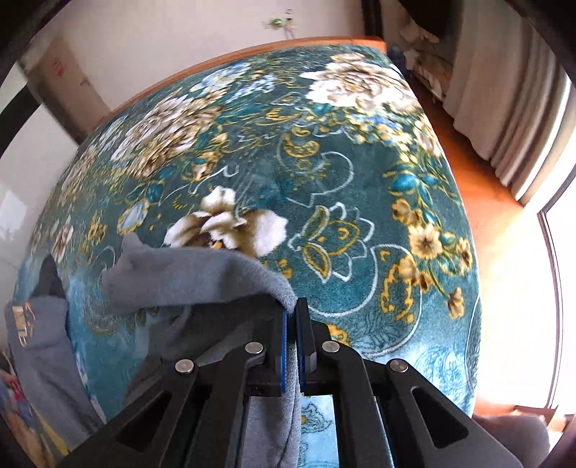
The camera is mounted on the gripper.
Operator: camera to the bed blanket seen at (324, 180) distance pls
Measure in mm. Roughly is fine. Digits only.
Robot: 236
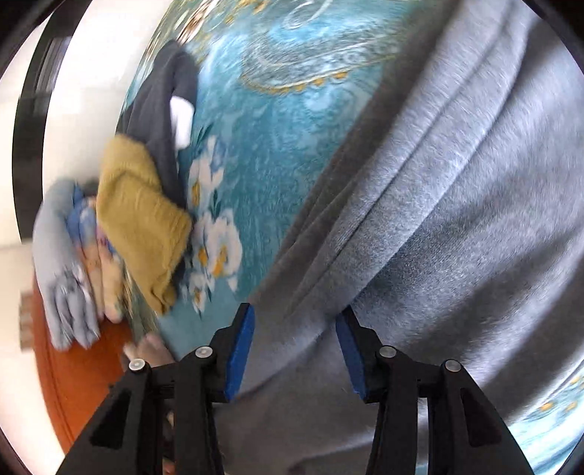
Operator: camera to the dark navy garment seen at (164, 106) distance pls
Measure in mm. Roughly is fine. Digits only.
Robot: 217
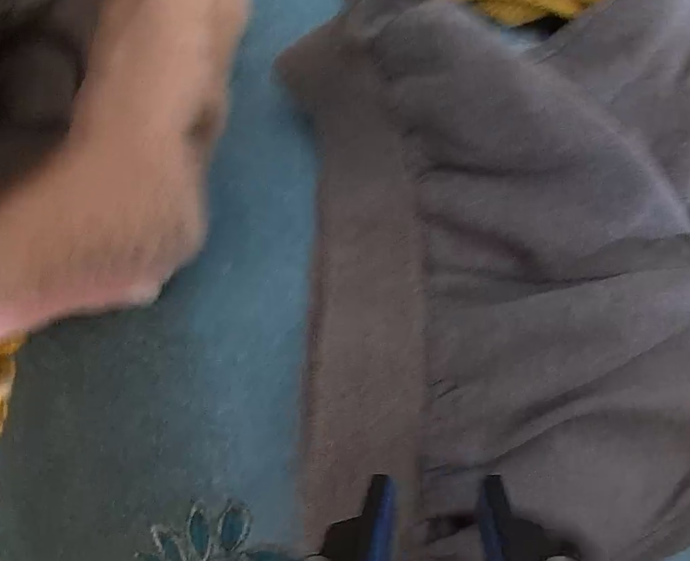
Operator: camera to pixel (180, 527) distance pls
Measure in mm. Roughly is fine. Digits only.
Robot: 162
